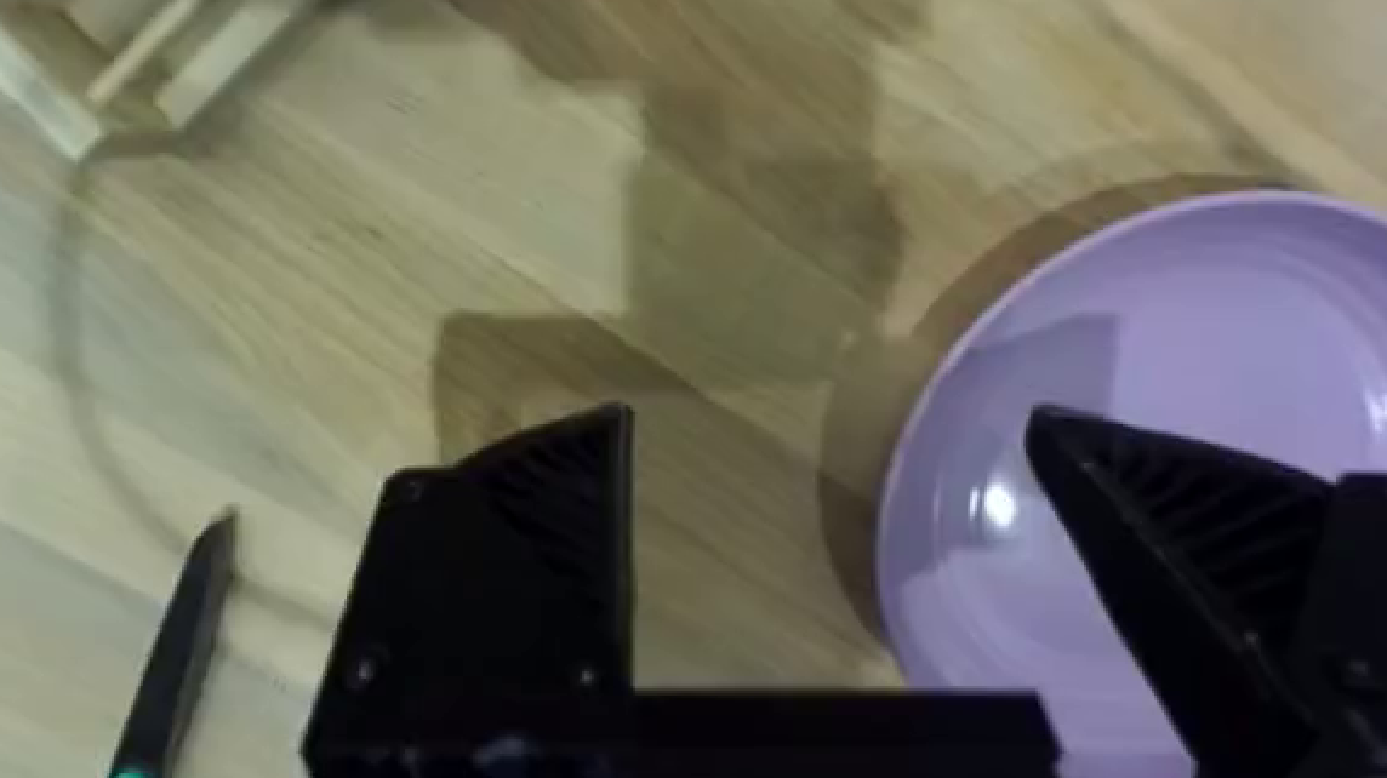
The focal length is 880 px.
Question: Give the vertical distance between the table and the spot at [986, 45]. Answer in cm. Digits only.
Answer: 0

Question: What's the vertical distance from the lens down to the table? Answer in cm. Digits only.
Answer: 24

